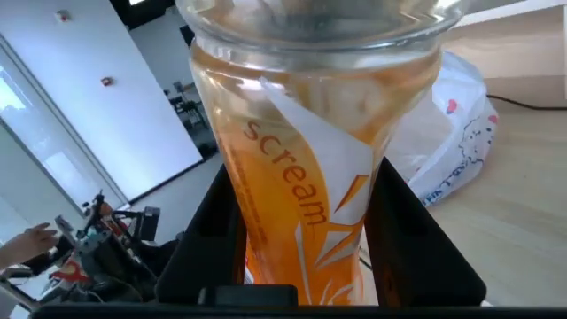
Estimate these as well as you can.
Check which of the point at 500,209 and the point at 544,283 is farther from the camera. The point at 500,209.
Is the point at 479,250 farther from the camera than the point at 454,153? True or false? False.
How far from the camera would you say the point at 526,212 is? 307 millimetres.
At what distance from the camera does the point at 400,158 appear? 468 millimetres.
Guess how far the point at 494,82 is from the lens. 593 millimetres.
